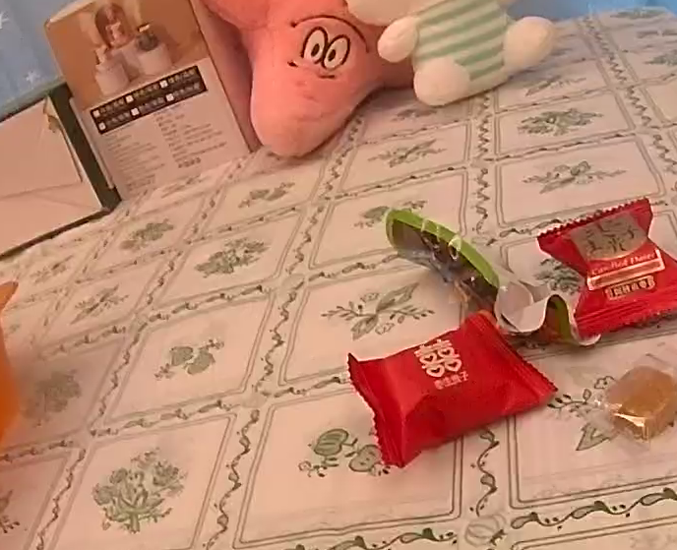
Question: As seen in the photo, which lies farther from the camera: the surface at x=506, y=137 or the surface at x=352, y=40? Return JSON.
Answer: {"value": "surface at x=352, y=40"}

Question: how far away is the surface at x=502, y=21 from the camera in this shot
Report lengths in millimeters. Return JSON.
Answer: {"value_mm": 526}

Question: Do you think the surface at x=142, y=394 or the surface at x=241, y=221 is closer to the camera? Return JSON.
Answer: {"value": "surface at x=142, y=394"}

Question: Looking at this photo, what's the depth of the surface at x=654, y=121, in millimeters? Return JSON.
Answer: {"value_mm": 410}

Question: Camera-to-surface at x=302, y=162 range, in millimeters? Return JSON.
Answer: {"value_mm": 549}

Question: Using depth, how far is the surface at x=502, y=21 from the surface at x=142, y=394, in millimeters? Return JSON.
Answer: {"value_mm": 369}

